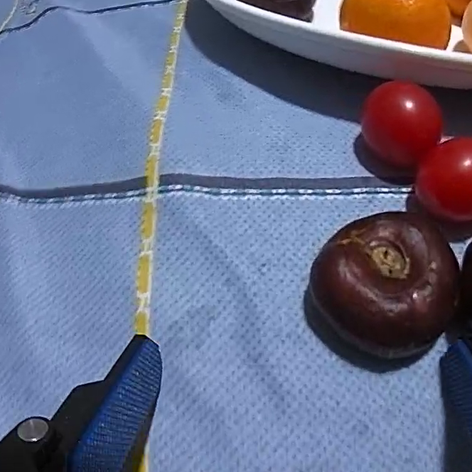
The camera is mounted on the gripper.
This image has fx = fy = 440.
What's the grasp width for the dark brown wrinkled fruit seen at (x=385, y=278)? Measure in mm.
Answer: 39 millimetres
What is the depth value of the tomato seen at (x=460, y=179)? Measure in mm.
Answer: 129 millimetres
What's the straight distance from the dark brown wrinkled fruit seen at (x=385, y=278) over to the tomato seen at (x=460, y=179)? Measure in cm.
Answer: 4.3 centimetres
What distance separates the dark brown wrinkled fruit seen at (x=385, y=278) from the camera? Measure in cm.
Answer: 11.2 centimetres
